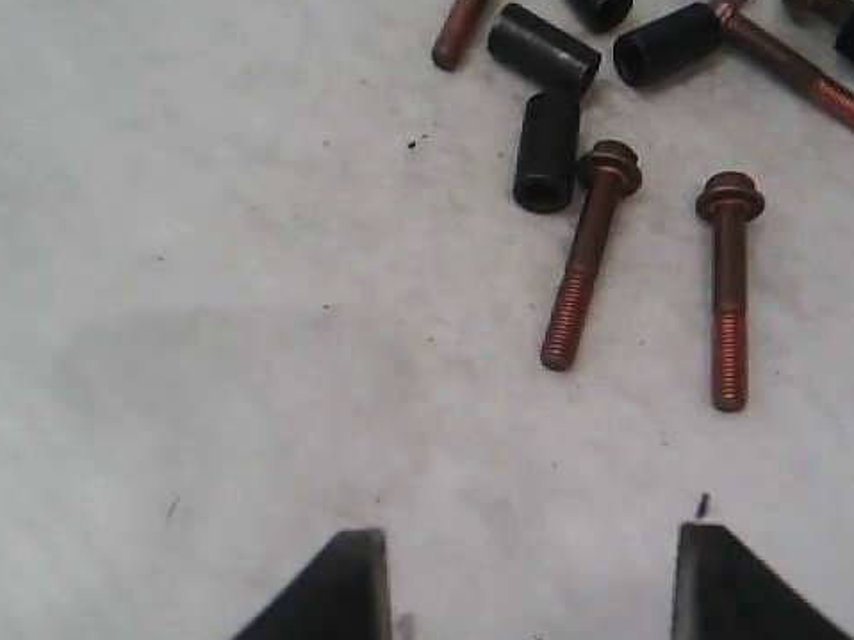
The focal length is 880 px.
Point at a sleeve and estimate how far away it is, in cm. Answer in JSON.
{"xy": [550, 148], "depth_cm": 25.5}
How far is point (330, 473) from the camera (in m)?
0.214
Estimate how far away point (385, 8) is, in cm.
28.7
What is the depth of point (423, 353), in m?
0.233
